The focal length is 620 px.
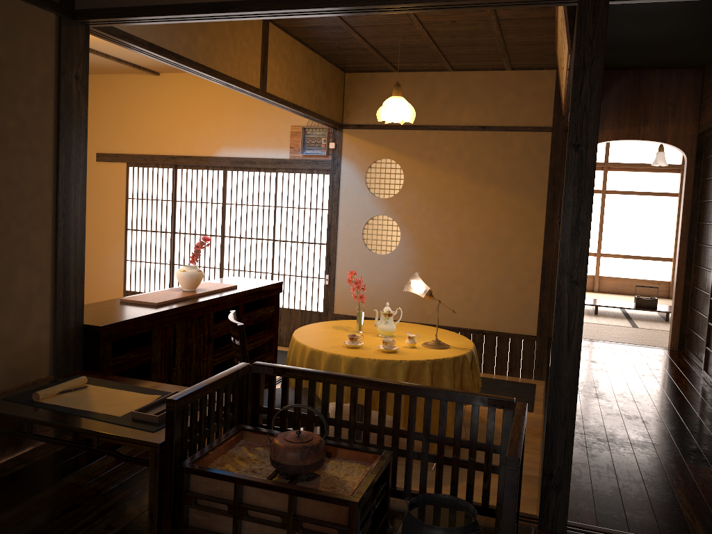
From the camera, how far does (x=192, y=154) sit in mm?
7184

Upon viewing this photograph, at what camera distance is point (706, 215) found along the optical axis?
17.6ft

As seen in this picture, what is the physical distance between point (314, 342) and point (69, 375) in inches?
66.4

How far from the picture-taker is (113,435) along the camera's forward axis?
2215mm

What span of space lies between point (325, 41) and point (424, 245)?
228 centimetres

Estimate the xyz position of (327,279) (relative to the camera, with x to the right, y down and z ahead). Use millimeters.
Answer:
(-315, 335, 6718)

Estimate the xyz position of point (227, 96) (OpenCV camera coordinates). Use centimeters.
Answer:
(-146, -173, 701)

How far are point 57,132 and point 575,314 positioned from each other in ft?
7.94

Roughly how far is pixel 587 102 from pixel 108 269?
6.71 m

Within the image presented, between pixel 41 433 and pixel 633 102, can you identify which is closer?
pixel 41 433

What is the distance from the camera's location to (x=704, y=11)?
13.3ft

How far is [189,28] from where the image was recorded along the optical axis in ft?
12.5

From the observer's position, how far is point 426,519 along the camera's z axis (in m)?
2.07

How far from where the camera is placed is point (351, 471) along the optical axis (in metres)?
2.20

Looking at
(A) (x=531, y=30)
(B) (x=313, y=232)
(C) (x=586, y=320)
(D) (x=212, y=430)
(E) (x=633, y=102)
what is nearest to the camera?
(D) (x=212, y=430)

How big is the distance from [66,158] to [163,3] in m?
0.86

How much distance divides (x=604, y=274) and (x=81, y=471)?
13.0m

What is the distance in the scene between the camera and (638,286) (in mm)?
7750

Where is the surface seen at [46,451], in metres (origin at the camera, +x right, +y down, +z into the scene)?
(-1.42, 0.93, 2.83)

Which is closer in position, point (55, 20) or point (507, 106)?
point (55, 20)

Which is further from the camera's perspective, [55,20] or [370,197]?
[370,197]

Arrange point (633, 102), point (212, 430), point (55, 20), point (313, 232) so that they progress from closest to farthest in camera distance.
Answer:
point (212, 430) → point (55, 20) → point (633, 102) → point (313, 232)

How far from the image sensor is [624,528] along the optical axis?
2412 mm
